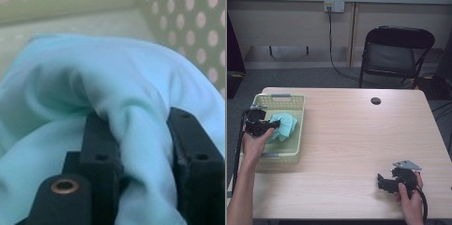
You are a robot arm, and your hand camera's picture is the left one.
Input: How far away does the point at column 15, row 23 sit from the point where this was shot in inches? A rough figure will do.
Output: 9 inches
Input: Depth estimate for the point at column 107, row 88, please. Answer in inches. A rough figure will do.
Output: 4 inches
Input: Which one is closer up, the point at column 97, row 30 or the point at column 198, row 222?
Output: the point at column 198, row 222
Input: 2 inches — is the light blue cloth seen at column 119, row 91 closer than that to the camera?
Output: no
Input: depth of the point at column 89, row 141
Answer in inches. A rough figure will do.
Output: 3 inches
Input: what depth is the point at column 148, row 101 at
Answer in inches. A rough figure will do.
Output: 4 inches
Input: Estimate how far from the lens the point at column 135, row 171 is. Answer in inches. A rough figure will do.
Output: 3 inches
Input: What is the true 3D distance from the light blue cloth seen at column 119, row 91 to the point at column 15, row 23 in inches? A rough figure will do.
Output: 7 inches
